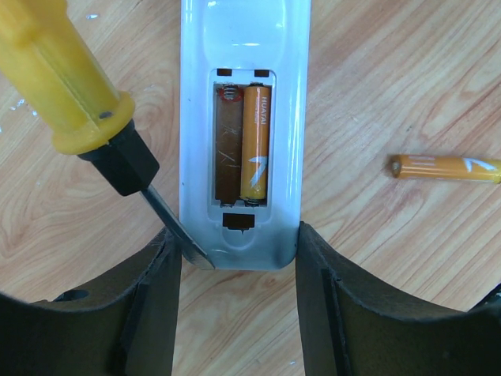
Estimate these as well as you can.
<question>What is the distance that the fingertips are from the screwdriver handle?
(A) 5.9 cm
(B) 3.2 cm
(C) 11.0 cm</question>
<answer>(C) 11.0 cm</answer>
